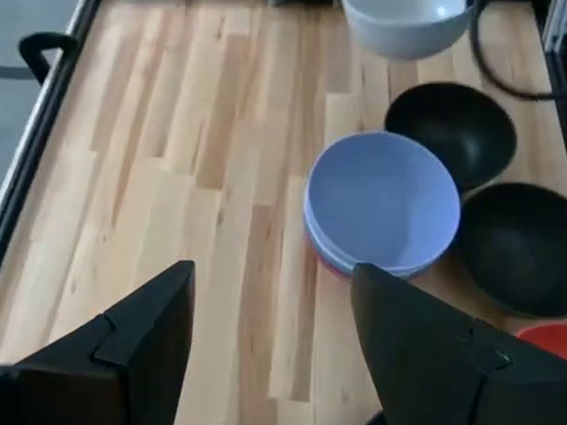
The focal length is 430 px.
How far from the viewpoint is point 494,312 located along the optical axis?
0.52m

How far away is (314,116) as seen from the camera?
25.18 inches

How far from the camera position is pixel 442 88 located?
0.58 metres

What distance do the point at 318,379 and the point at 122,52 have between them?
1.924 feet

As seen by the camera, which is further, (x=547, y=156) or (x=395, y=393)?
(x=547, y=156)

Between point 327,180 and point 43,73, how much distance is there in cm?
54.7

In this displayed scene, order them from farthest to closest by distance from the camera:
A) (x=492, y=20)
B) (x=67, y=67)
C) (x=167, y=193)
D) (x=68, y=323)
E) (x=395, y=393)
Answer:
(x=492, y=20) > (x=67, y=67) > (x=167, y=193) > (x=68, y=323) > (x=395, y=393)

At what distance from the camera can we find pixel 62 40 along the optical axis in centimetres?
66.1

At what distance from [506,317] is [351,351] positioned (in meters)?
0.18

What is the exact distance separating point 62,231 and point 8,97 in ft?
5.40

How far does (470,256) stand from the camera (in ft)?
1.68

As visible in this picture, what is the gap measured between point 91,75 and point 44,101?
87 mm

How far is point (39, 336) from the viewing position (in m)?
0.49

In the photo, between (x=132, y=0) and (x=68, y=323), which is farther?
(x=132, y=0)

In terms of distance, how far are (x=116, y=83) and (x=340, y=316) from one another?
0.49 metres

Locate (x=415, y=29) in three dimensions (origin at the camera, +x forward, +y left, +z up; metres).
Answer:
(0.433, -0.128, 0.179)

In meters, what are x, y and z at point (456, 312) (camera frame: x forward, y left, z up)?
(0.079, -0.030, -0.018)

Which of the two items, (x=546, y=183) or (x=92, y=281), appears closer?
(x=92, y=281)

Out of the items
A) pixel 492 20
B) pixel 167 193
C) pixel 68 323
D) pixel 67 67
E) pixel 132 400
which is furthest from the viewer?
pixel 492 20

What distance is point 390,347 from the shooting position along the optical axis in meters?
0.09

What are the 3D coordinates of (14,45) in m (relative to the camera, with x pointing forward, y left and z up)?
(1.939, 1.296, 0.803)

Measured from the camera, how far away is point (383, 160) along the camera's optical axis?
0.48 meters

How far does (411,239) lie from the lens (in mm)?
472
